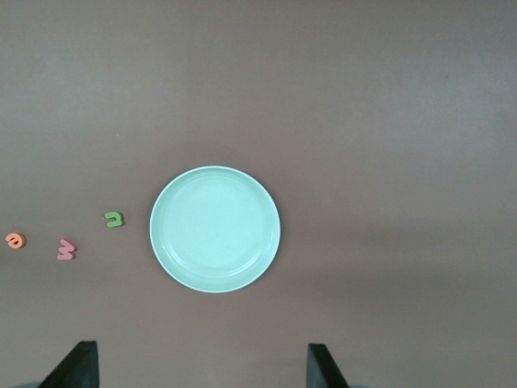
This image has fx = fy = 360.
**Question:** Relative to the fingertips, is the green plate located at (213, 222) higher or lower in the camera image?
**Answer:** In the camera image, the green plate located at (213, 222) appears higher than the fingertips.

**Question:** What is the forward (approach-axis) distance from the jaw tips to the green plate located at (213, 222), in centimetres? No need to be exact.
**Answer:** About 40 centimeters along the axis.

